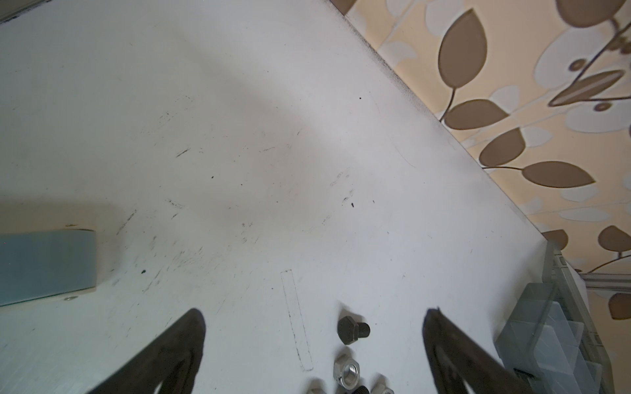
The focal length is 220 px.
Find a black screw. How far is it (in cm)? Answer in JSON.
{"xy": [352, 329], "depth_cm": 22.2}
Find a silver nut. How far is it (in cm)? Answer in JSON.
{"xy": [346, 370], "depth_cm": 21.8}
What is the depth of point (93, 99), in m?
0.179
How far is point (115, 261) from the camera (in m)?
0.162
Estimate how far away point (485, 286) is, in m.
0.386
